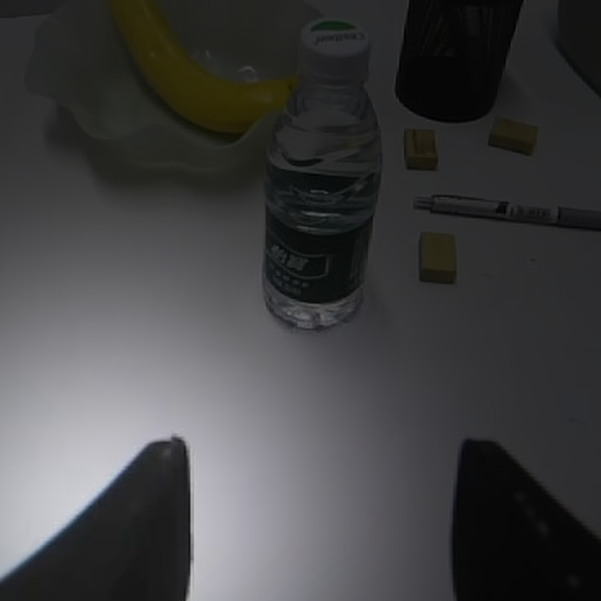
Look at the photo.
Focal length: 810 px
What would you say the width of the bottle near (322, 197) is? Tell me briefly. Close to 0.056 m.
